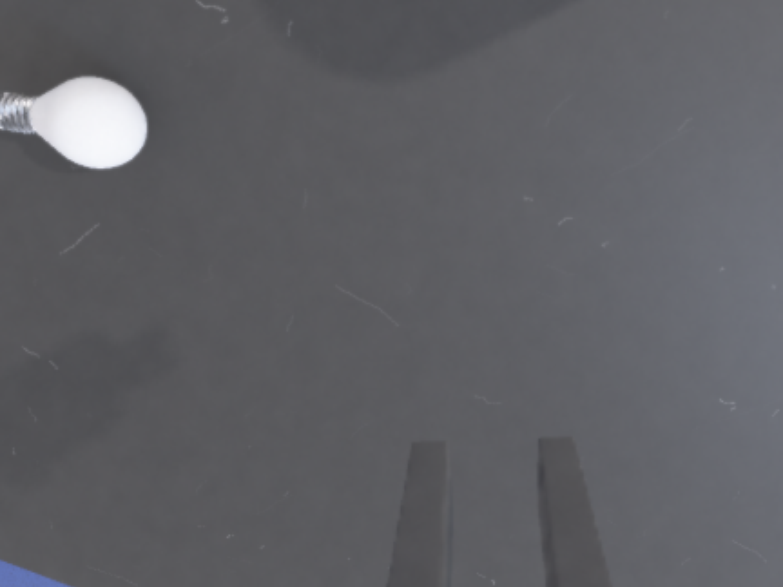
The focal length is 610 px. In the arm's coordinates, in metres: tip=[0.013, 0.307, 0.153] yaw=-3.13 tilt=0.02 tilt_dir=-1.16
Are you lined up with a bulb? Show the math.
Bulb: pixel (78, 120)
Where the gripper would land: (485, 183)
Error right in the image ~ -0.116 m
Error up in the image ~ 0.037 m
Image right, in the arm's axes = (cos(yaw), sin(yaw)) = (cos(-3.13), sin(-3.13)) = (-1.000, -0.012)
Image up, in the arm's axes = (-sin(yaw), cos(yaw)) = (0.012, -1.000)
Move = error right * image right + error up * image up = -0.116 * (-1.000, -0.012) + 0.037 * (0.012, -1.000) = (0.116, -0.036) m
New position = tip + move = (0.013, 0.307) + (0.116, -0.036) = (0.129, 0.271) m
Length of the move = sqrt(0.116**2 + (-0.036)**2) = 0.121 m
Lined up (within 0.02 m)? 0.121 >= 0.02, so no
